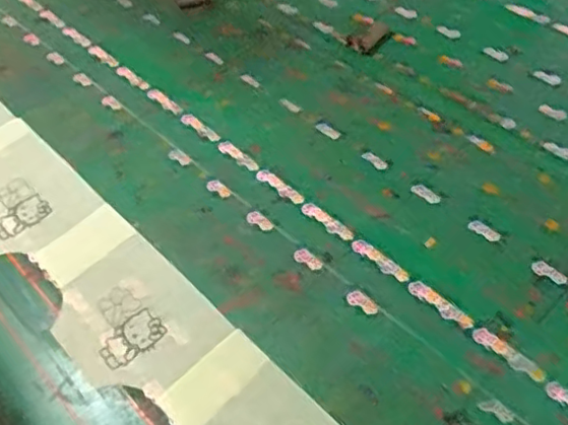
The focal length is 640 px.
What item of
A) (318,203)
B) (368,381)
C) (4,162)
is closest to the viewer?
(368,381)

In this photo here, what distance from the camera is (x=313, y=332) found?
0.645 m

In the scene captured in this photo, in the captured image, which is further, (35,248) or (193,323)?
(35,248)

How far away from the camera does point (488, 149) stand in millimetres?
756

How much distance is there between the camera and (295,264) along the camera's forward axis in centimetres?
68.4

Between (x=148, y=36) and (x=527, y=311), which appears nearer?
(x=527, y=311)

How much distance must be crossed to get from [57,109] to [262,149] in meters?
0.316

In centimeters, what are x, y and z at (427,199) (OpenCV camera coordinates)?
(16.5, -1.5, 73.1)

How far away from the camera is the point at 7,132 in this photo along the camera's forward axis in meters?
0.890

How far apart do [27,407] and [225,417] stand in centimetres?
20.6

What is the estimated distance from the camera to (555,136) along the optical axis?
0.768m

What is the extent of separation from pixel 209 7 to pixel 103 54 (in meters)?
0.207

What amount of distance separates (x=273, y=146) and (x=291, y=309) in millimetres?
232

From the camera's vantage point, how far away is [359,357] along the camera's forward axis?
0.625 metres

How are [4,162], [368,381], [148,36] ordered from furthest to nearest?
1. [148,36]
2. [4,162]
3. [368,381]

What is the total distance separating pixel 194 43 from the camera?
3.326 ft

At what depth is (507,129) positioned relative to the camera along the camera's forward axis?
0.779 m

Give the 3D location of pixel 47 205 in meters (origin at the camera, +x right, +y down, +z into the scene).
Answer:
(-0.293, -0.009, 0.788)

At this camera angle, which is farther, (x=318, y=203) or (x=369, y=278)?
(x=318, y=203)

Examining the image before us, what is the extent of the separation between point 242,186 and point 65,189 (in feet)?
0.746

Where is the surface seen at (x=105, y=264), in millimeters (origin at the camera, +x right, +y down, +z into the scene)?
(-200, 58, 715)

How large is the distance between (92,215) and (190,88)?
287 mm

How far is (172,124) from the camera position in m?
0.860
